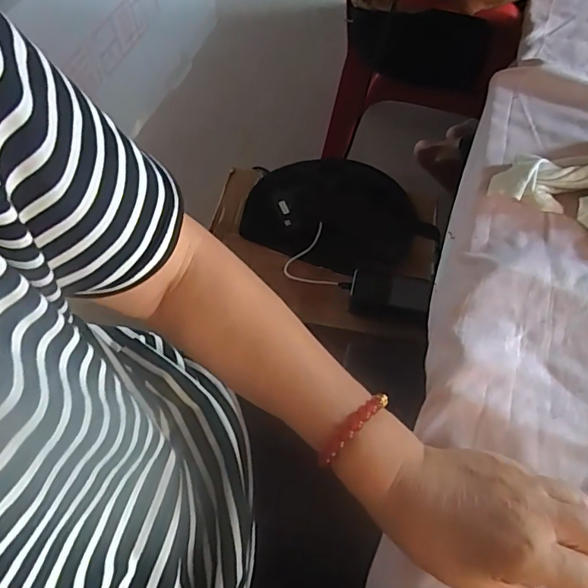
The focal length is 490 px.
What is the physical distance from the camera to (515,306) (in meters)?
0.399

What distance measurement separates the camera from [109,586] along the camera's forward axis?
11.28 inches

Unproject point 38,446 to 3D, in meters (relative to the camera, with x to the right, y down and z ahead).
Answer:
(-0.110, 0.065, 0.222)

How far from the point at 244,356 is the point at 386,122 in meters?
0.922

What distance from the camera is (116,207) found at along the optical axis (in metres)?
0.241

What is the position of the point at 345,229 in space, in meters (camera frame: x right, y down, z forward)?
(0.084, -0.108, 0.782)

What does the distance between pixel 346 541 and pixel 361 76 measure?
722 mm

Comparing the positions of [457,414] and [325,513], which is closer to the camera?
[457,414]

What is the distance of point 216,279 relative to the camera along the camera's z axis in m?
0.324

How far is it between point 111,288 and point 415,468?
20.8cm

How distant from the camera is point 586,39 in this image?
559 millimetres

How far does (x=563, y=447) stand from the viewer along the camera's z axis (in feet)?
1.162

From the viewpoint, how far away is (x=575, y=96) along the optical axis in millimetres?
514

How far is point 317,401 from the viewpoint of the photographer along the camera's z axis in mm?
312

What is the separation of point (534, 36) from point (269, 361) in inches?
20.87

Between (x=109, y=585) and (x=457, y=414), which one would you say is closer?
(x=109, y=585)

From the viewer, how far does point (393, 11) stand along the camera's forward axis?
680 mm

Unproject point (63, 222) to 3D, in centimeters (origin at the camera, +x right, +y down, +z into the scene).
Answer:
(-10.2, -3.2, 21.8)

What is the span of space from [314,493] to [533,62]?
61.6cm

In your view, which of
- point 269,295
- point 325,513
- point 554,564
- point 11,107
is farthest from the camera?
point 325,513

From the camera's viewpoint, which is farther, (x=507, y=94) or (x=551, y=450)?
(x=507, y=94)

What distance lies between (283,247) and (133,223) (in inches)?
20.62

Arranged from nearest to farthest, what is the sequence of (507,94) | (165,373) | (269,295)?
(269,295)
(165,373)
(507,94)
